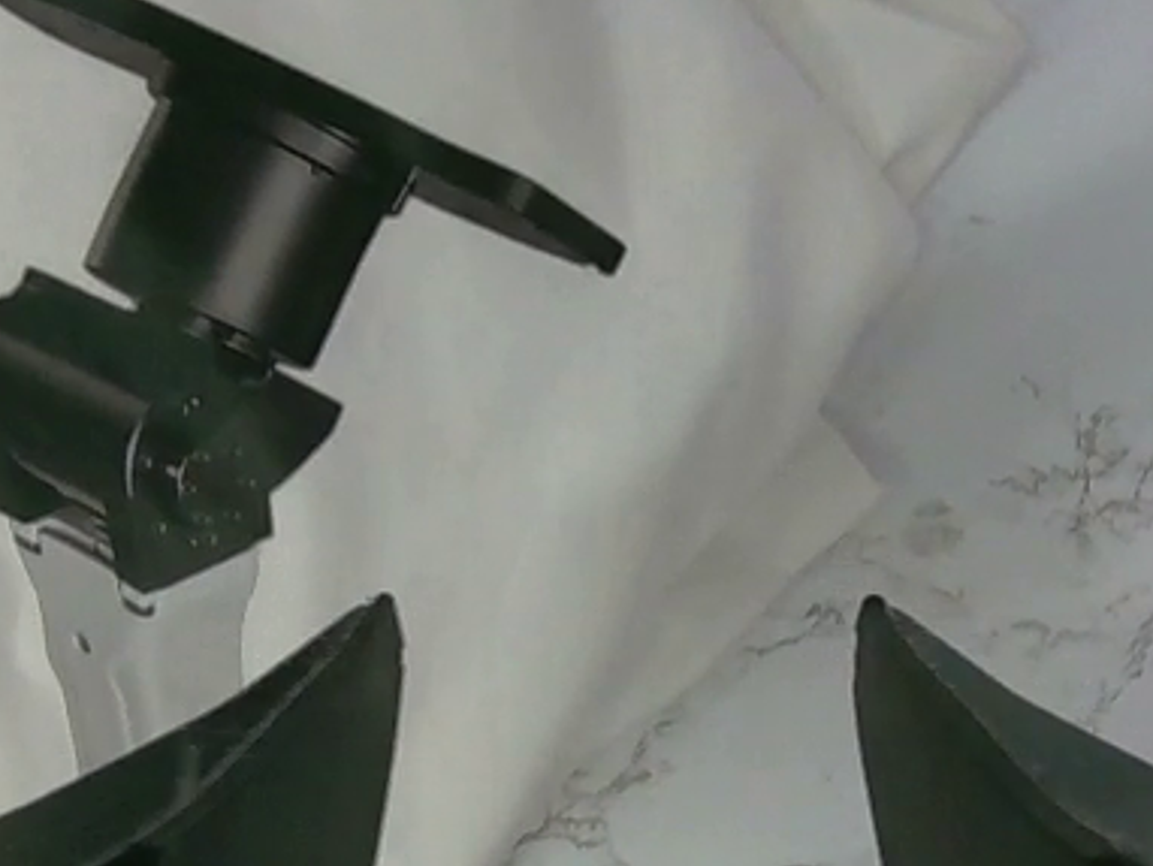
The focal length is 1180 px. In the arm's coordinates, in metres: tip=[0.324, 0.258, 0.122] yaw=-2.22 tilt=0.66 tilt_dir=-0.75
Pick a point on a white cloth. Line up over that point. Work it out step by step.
White cloth: pixel (581, 469)
Where the gripper would land: (599, 505)
Error right in the image ≈ -0.003 m
Error up in the image ≈ 0.006 m
Image right, in the arm's axes = (cos(yaw), sin(yaw)) = (cos(-2.22), sin(-2.22)) = (-0.605, -0.797)
Image up, in the arm's axes = (-sin(yaw), cos(yaw)) = (0.797, -0.605)
Move = error right · image right + error up · image up = -0.003 · (-0.605, -0.797) + 0.006 · (0.797, -0.605) = (0.007, -0.001) m
Target = tip + move = (0.324, 0.258) + (0.007, -0.001) = (0.331, 0.257) m
Distance to move = √(0.007² + (-0.001)²) = 0.007 m
Lined up before the move (within 0.02 m)? 0.007 < 0.02, so yes
